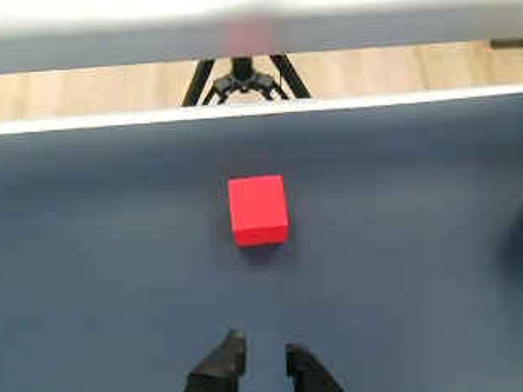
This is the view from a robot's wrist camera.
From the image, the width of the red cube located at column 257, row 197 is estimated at 32 mm.
